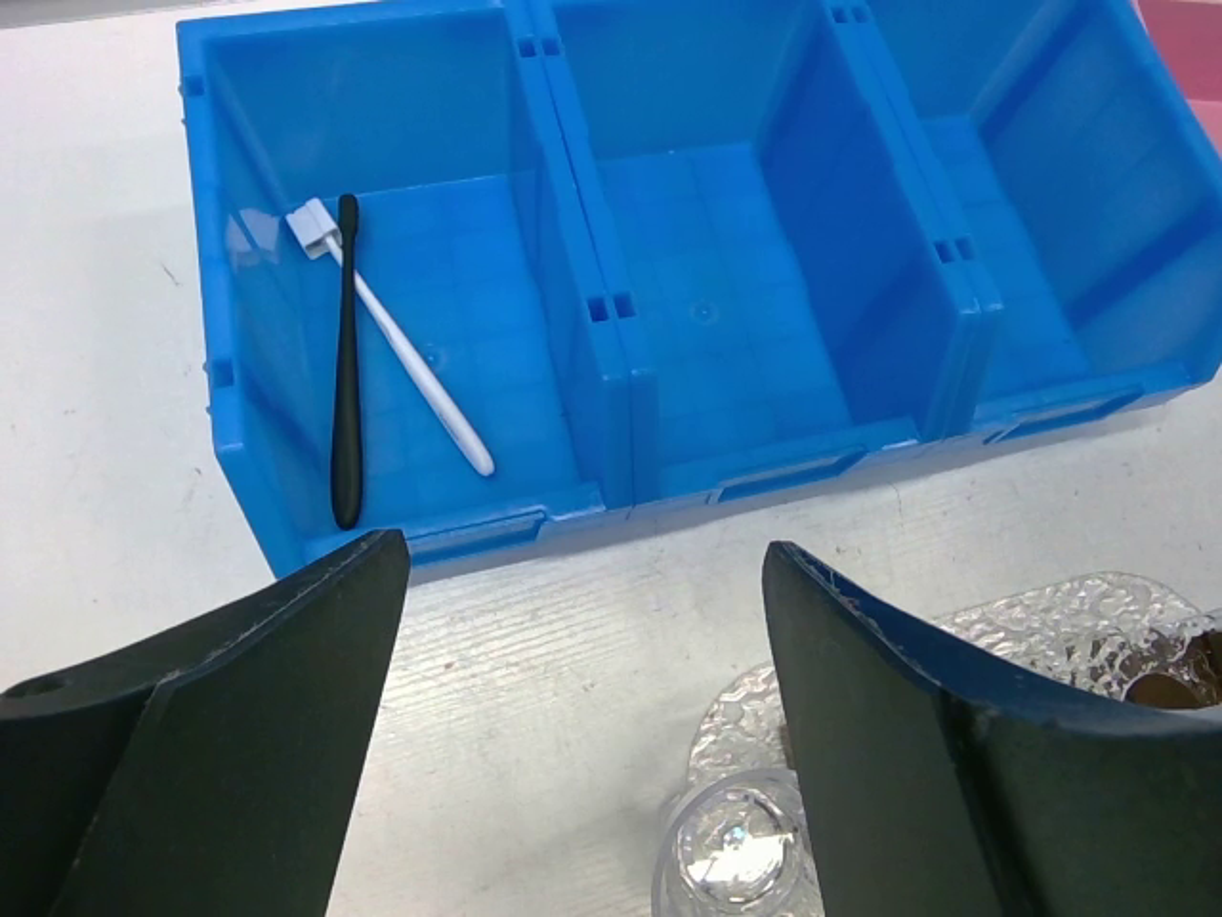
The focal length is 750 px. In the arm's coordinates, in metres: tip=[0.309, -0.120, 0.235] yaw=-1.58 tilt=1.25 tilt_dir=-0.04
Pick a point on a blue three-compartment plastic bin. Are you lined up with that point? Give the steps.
Blue three-compartment plastic bin: at (711, 249)
Spot straight below the gripper: (553, 669)
Gap right in the image ≈ 0.082 m
Gap up in the image ≈ 0.236 m
Image right, in the arm's axes = (cos(yaw), sin(yaw)) = (cos(-1.58), sin(-1.58)) = (-0.009, -1.000)
Image up, in the arm's axes = (-sin(yaw), cos(yaw)) = (1.000, -0.009)
Move = gap right · image right + gap up · image up = 0.082 · (-0.009, -1.000) + 0.236 · (1.000, -0.009) = (0.235, -0.084) m
Target = tip + move = (0.309, -0.120) + (0.235, -0.084) = (0.544, -0.204) m
Distance to move = √(0.235² + (-0.084)²) = 0.250 m
Lined up (within 0.02 m)? 0.250 ≥ 0.02, so no
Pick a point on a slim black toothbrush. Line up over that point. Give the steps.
Slim black toothbrush: at (346, 430)
Spot straight below the gripper: (553, 669)
Gap right in the image ≈ -0.107 m
Gap up in the image ≈ 0.110 m
Image right, in the arm's axes = (cos(yaw), sin(yaw)) = (cos(-1.58), sin(-1.58)) = (-0.009, -1.000)
Image up, in the arm's axes = (-sin(yaw), cos(yaw)) = (1.000, -0.009)
Move = gap right · image right + gap up · image up = -0.107 · (-0.009, -1.000) + 0.110 · (1.000, -0.009) = (0.111, 0.106) m
Target = tip + move = (0.309, -0.120) + (0.111, 0.106) = (0.420, -0.014) m
Distance to move = √(0.111² + 0.106²) = 0.153 m
Lined up to begin with (within 0.02 m)? 0.153 ≥ 0.02, so no
